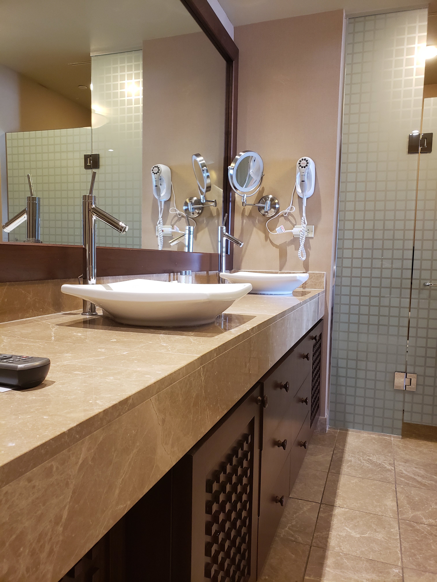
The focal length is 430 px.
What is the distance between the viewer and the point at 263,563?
4.28ft

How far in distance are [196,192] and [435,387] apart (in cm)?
183

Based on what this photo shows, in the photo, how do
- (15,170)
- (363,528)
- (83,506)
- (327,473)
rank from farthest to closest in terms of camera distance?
(327,473) → (363,528) → (15,170) → (83,506)

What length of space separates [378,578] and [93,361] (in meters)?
1.26

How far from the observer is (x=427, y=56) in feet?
8.46

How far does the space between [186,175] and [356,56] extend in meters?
1.24

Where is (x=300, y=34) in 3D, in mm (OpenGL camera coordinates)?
(471, 1474, -2469)

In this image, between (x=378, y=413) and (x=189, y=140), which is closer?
(x=189, y=140)

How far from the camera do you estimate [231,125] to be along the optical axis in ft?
8.53

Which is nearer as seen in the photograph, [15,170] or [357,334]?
[15,170]

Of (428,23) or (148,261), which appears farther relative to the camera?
(428,23)

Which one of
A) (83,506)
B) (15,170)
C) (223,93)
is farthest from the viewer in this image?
(223,93)

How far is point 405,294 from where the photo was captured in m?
2.47

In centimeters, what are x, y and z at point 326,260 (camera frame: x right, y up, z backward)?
(63, 18, -251)

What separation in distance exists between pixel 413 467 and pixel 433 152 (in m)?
1.74

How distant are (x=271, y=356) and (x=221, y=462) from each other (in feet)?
1.20

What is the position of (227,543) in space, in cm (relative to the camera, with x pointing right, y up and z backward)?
(2, -57, -98)

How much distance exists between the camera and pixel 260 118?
259cm

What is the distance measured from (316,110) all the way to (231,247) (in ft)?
3.06

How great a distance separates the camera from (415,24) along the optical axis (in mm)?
2336

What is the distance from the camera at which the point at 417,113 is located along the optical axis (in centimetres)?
238

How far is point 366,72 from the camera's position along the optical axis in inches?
96.0

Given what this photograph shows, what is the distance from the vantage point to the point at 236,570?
1045mm
